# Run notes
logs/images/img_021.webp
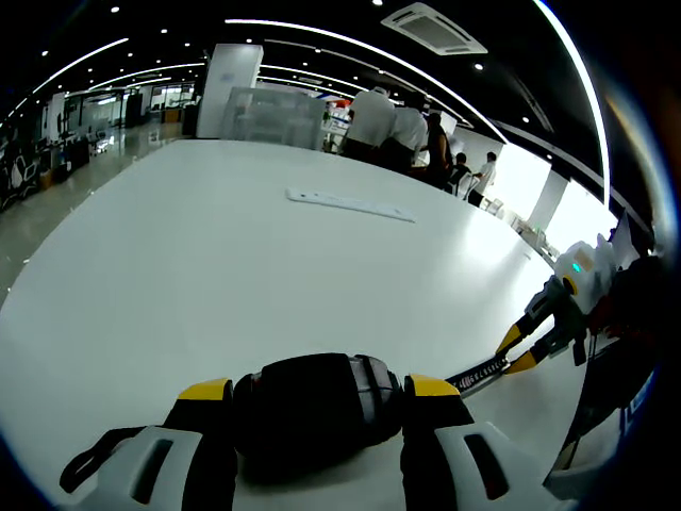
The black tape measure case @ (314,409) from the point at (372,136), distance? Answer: 2.780 meters
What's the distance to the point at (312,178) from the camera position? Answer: 0.537 meters
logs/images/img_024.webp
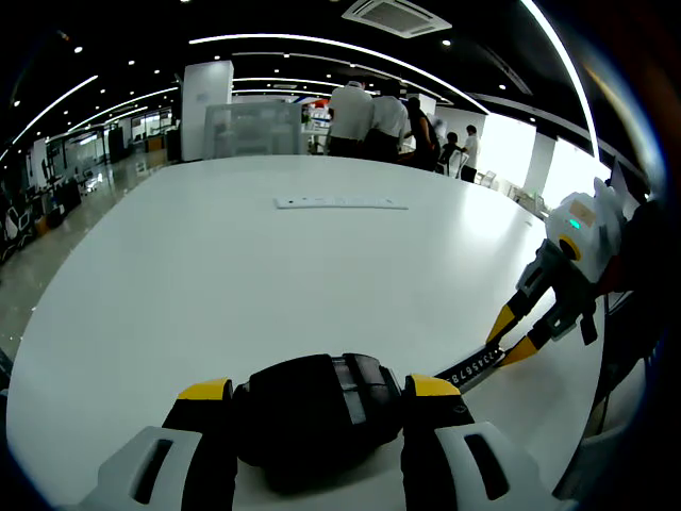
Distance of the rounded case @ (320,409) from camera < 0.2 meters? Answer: Yep
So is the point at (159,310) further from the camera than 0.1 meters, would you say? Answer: Yep
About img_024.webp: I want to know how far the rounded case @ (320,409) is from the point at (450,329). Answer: 0.197 meters
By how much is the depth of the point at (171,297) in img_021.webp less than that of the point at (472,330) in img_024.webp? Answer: 0.043 meters
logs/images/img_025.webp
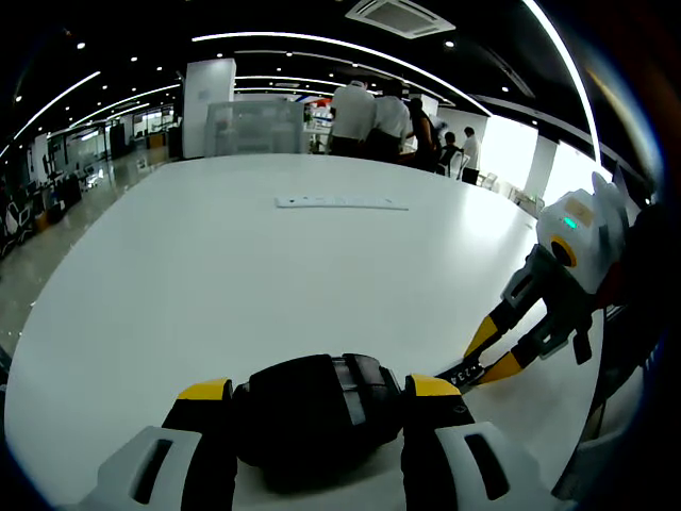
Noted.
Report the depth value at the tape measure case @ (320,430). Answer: 0.062 meters
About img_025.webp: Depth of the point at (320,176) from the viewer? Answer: 0.616 meters
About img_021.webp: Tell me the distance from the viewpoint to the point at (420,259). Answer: 0.360 meters
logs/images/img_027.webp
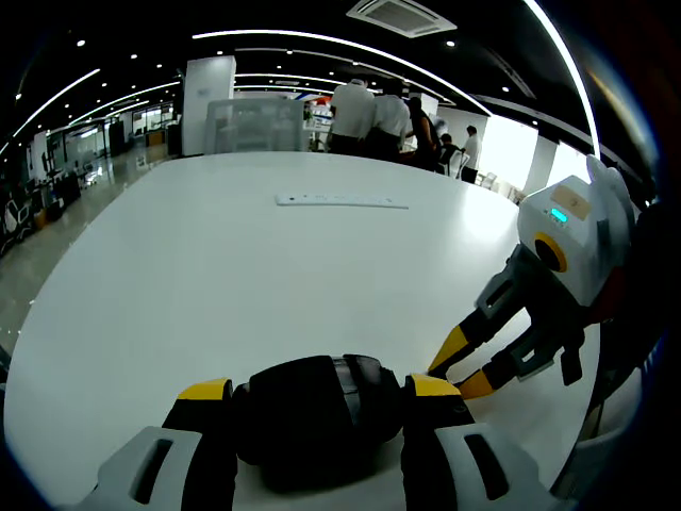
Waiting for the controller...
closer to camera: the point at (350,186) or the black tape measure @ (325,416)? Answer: The black tape measure @ (325,416)
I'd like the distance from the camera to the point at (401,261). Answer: 0.306 meters
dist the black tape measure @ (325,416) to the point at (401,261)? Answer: 0.270 meters
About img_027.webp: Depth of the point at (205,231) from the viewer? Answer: 0.297 meters
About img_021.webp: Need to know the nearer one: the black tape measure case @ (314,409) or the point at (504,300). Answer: The black tape measure case @ (314,409)
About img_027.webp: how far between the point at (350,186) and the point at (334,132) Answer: 2.300 meters
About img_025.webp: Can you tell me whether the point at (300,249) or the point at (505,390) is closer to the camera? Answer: The point at (505,390)
